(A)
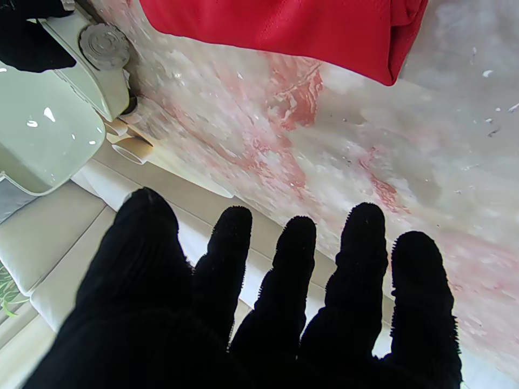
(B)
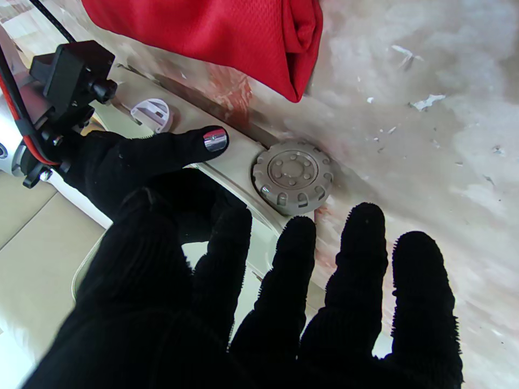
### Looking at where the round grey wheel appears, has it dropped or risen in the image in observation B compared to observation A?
Dropped

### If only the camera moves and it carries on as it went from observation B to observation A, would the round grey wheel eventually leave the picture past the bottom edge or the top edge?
The top edge

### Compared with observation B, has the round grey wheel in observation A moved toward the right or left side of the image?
Left

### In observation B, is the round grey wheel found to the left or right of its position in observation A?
Right

